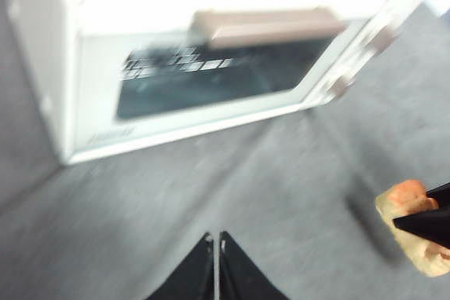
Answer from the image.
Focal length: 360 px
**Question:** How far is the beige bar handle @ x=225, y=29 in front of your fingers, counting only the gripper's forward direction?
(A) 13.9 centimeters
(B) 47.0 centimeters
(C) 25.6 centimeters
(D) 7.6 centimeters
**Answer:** A

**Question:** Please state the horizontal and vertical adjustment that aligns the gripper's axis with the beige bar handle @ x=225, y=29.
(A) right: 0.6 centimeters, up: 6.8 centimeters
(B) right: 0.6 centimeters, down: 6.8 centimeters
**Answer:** A

